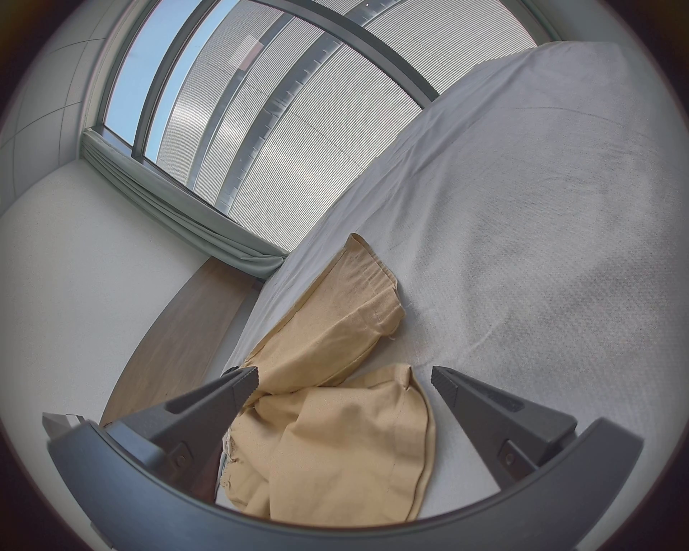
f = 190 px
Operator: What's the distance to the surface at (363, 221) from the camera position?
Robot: 15.2 inches
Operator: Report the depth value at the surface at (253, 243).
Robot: 46.9 inches
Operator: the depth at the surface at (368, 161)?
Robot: 38.5 inches
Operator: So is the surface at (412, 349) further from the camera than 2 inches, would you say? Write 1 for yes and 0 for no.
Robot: 1
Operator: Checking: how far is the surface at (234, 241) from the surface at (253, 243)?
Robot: 5.4 inches
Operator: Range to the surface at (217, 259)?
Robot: 48.9 inches
